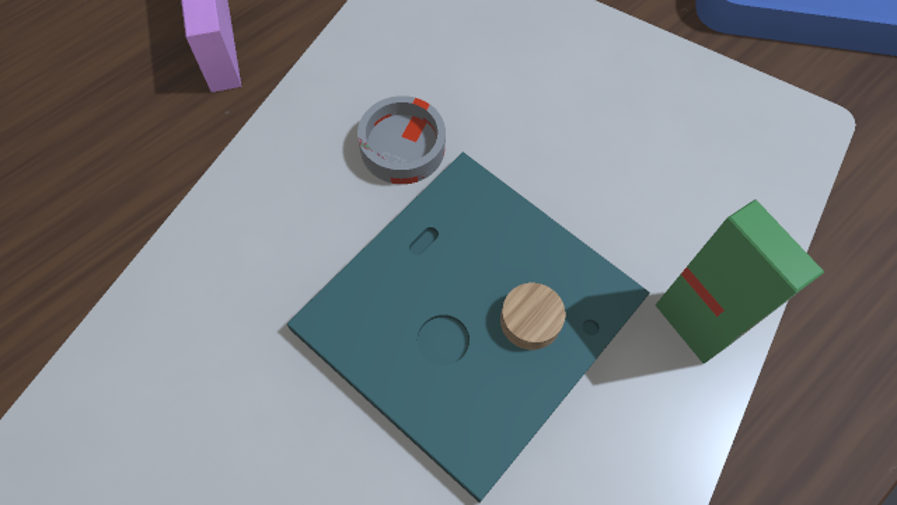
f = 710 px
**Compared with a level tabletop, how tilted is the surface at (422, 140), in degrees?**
0

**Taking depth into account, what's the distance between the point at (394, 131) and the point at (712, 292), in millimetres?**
200

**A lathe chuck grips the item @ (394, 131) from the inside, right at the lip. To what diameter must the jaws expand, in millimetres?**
41

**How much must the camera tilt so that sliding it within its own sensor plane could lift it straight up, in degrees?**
66

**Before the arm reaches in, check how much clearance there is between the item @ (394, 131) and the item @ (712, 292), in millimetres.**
143

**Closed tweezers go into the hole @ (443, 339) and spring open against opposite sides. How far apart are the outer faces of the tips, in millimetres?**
27

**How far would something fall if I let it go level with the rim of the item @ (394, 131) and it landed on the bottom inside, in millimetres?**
12

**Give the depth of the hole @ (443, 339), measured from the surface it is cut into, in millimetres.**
4

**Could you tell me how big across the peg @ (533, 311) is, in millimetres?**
31

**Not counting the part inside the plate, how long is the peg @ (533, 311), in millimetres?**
13

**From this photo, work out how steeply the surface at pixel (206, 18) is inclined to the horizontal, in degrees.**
0

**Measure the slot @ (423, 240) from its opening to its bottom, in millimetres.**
5

